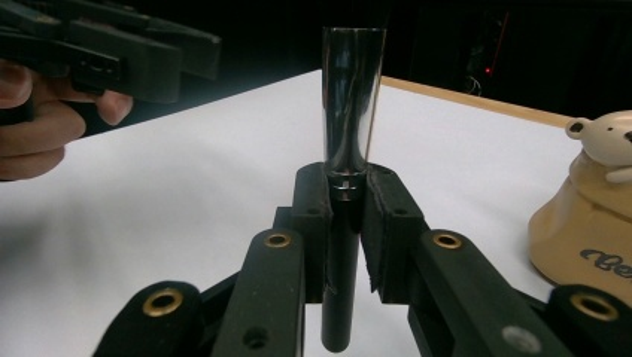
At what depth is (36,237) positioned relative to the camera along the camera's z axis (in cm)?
24.2

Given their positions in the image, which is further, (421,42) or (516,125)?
(421,42)

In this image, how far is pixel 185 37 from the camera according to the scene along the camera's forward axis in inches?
7.04

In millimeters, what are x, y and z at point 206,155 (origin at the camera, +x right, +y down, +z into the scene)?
(-115, -24, 341)

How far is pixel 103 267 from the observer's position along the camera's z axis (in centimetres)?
21.5

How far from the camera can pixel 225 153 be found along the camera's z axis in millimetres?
341

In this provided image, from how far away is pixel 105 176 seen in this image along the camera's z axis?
1.022 ft

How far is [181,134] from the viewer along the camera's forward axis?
0.385m

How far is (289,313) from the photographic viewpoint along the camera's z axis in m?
0.051

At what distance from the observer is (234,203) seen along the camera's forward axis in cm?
26.8

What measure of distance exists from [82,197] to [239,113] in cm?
20.8

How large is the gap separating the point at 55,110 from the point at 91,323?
128 millimetres

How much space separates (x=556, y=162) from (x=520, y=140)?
4.8 centimetres

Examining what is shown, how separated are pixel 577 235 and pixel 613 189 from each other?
0.030 metres

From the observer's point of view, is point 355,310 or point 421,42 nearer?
point 355,310

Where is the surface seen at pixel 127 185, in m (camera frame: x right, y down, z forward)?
(-0.173, 0.007, 0.297)

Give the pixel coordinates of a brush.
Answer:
(351, 149)
